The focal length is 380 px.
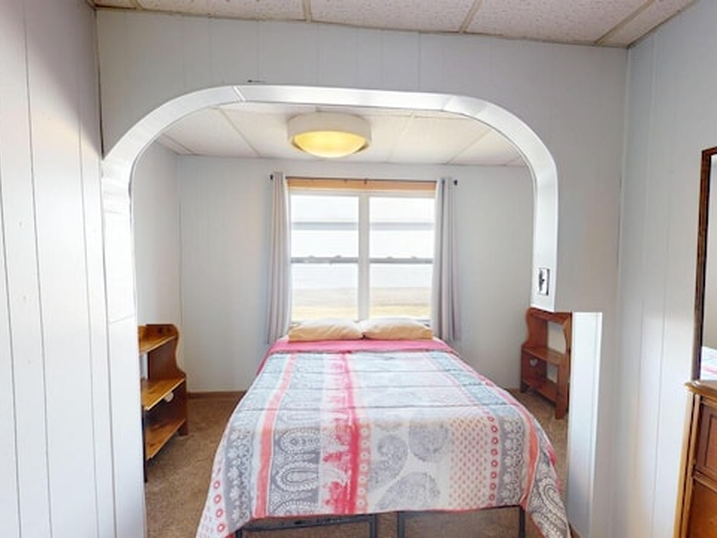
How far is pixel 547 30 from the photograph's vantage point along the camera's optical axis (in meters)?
1.39

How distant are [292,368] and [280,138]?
177cm

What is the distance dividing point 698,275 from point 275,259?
10.1 feet

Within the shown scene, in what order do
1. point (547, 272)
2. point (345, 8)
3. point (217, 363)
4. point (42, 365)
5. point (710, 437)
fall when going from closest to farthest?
point (710, 437)
point (42, 365)
point (345, 8)
point (547, 272)
point (217, 363)

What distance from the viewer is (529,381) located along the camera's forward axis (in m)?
3.68

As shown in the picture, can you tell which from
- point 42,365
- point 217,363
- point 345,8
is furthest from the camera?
point 217,363

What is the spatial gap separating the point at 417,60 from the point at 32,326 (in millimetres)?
1484

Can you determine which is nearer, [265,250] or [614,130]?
[614,130]

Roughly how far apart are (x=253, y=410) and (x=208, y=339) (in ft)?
6.42

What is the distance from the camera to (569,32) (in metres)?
1.40

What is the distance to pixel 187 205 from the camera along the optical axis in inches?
142

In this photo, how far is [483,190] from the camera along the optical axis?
382 cm

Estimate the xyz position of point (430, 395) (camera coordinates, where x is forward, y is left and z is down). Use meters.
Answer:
(2.10, -0.41, 0.71)

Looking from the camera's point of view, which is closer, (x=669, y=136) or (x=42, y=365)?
(x=42, y=365)

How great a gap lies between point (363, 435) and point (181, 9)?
6.05ft

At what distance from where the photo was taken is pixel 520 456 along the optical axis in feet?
5.77

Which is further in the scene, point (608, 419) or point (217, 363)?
point (217, 363)

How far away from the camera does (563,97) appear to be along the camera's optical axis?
1486 millimetres

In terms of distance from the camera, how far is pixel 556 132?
1.48 meters

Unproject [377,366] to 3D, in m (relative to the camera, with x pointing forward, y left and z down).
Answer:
(2.67, -0.14, 0.70)

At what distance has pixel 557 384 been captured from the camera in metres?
3.22

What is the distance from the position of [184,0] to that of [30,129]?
657 millimetres

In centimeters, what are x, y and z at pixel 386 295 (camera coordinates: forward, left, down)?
(393, -30, 28)
